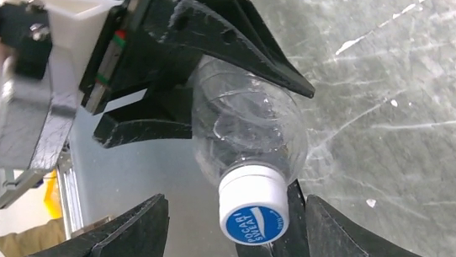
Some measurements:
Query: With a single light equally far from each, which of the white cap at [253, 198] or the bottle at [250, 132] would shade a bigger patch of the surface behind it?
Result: The bottle.
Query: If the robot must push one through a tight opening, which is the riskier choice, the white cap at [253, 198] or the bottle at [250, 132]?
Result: The bottle.
